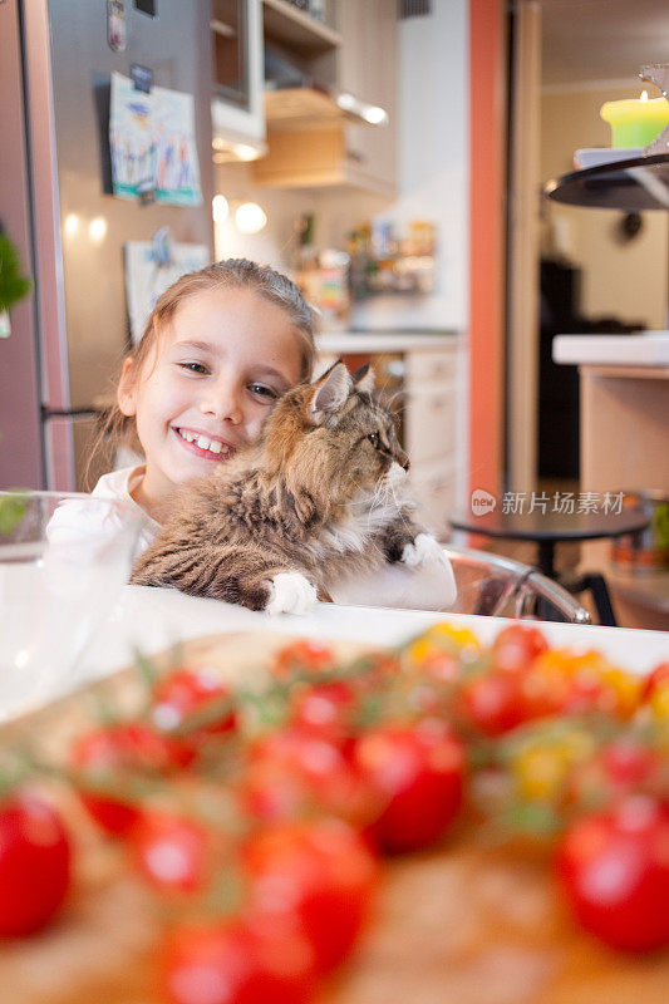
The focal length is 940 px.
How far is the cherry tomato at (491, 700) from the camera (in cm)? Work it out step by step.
Edges: (458, 703), (524, 704)
Physical size ≈ 2.9 cm
Size in the image = √((524 - 458)² + (704 - 703)²) = 66 px
Distance = focal length × physical size / size in the image = 940 × 2.9 / 66 = 41.3 cm
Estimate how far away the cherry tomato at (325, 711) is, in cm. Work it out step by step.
Edges: (291, 711), (350, 711)
Physical size ≈ 2.5 cm
Size in the image = 350 - 291 = 59 px
Distance = focal length × physical size / size in the image = 940 × 2.5 / 59 = 39.8 cm
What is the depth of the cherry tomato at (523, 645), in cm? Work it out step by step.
Edges: (491, 648), (548, 647)
Physical size ≈ 3.3 cm
Size in the image = √((548 - 491)² + (648 - 647)²) = 57 px
Distance = focal length × physical size / size in the image = 940 × 3.3 / 57 = 54.4 cm
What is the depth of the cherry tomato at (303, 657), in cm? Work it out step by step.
Edges: (273, 662), (334, 656)
Physical size ≈ 3.3 cm
Size in the image = √((334 - 273)² + (662 - 656)²) = 61 px
Distance = focal length × physical size / size in the image = 940 × 3.3 / 61 = 50.9 cm
